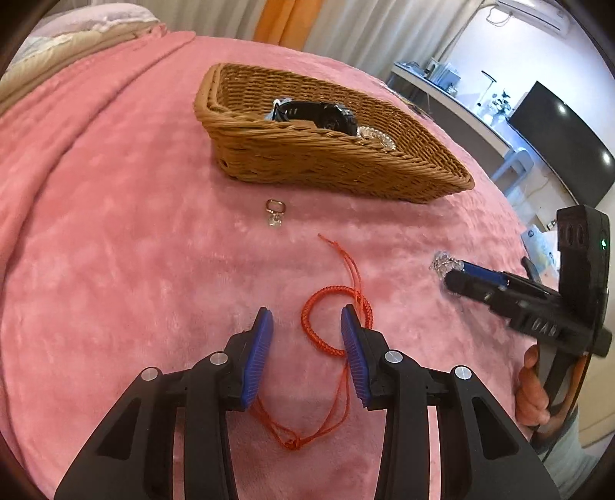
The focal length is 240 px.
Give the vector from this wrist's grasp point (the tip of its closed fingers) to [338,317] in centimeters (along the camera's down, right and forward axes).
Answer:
(0.1, 1.8, 0.0)

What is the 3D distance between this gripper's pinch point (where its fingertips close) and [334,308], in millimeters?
17

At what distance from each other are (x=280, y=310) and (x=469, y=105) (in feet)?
7.773

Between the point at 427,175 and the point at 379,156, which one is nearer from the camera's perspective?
the point at 379,156

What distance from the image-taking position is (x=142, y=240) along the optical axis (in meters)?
0.112

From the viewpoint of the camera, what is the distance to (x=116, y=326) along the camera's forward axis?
0.082 m

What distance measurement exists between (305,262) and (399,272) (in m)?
0.075

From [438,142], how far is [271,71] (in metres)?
0.229

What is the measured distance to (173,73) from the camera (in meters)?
0.278

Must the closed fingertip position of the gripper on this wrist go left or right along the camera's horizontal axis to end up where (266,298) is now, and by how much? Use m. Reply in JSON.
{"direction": "left", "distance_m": 0.021}

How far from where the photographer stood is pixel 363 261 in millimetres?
162

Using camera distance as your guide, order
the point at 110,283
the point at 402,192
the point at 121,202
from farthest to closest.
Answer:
the point at 402,192 > the point at 121,202 > the point at 110,283

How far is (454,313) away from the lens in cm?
16.5

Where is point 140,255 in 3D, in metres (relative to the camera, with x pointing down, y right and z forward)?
(0.001, -0.091, 0.106)

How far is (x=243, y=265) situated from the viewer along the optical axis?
0.420 feet

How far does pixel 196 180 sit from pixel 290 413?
15.8cm

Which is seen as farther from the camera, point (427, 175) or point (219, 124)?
point (427, 175)

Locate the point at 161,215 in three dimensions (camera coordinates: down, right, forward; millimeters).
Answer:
(-24, -90, 125)

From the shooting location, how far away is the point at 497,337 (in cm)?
17.0

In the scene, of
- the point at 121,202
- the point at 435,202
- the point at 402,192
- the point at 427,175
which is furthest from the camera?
the point at 435,202

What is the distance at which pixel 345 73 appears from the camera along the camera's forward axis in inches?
30.37

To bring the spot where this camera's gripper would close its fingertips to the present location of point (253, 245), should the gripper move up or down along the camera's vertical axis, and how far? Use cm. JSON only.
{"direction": "up", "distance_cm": 4.0}

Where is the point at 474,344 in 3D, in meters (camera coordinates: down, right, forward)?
(0.076, 0.143, 0.154)

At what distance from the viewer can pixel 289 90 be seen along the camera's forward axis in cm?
23.7

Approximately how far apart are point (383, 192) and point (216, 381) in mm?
207

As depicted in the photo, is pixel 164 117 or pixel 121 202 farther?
pixel 164 117

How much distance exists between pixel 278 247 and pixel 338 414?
0.100m
